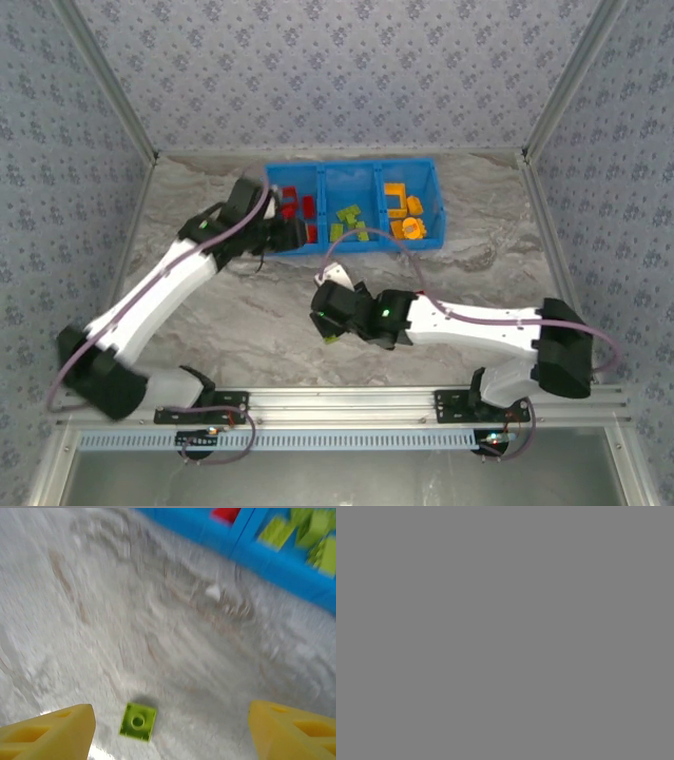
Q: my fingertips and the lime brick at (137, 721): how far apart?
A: Approx. 12.7 centimetres
